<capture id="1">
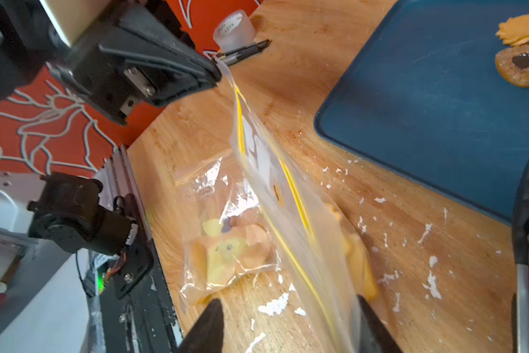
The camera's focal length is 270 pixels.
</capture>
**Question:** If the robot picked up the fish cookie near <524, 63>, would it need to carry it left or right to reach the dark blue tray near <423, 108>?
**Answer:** left

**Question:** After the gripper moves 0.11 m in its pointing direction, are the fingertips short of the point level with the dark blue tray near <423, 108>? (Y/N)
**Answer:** Y.

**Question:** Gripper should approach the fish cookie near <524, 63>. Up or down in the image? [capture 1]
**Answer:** up

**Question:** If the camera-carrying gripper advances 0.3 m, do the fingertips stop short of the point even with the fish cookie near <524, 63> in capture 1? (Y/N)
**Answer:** N.

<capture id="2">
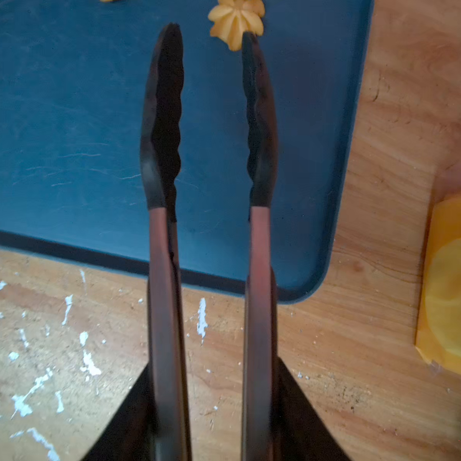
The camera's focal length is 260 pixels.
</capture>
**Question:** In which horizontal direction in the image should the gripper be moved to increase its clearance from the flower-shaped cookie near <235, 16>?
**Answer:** left

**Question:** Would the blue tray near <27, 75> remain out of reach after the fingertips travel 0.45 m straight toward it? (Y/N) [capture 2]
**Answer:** N.

